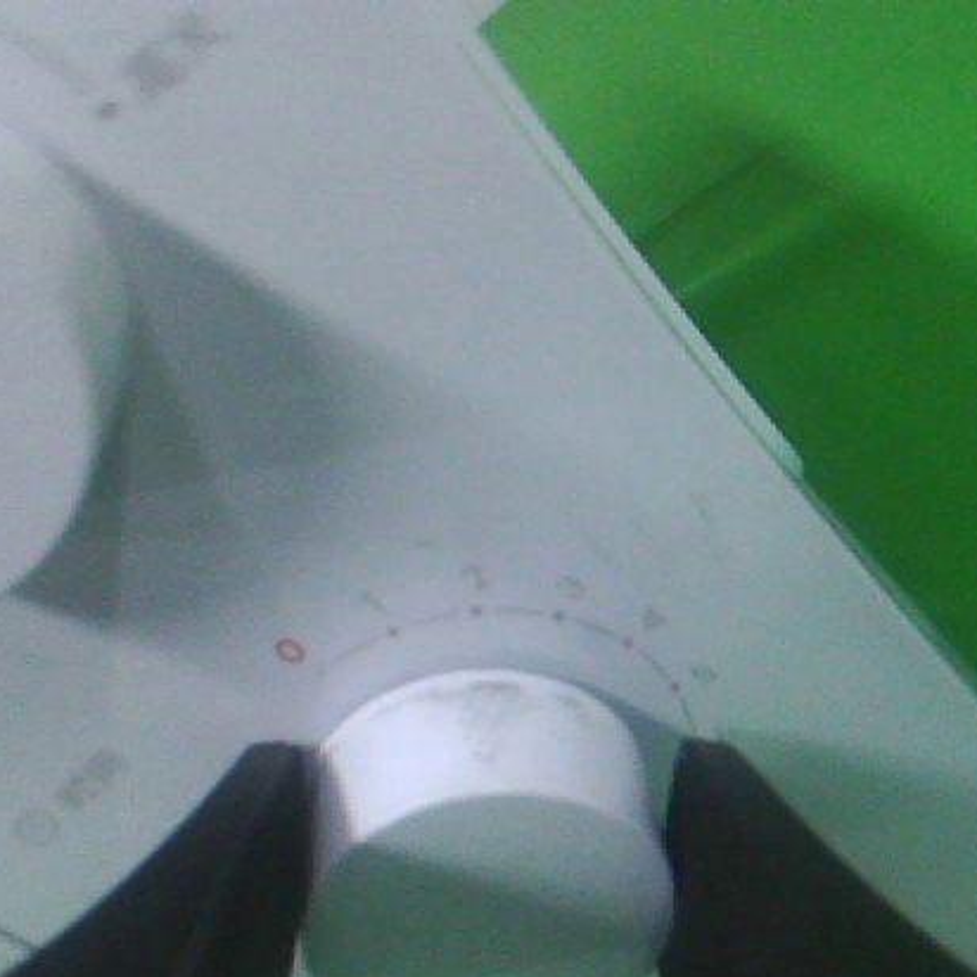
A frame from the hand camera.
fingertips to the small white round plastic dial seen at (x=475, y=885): 1.4 centimeters.
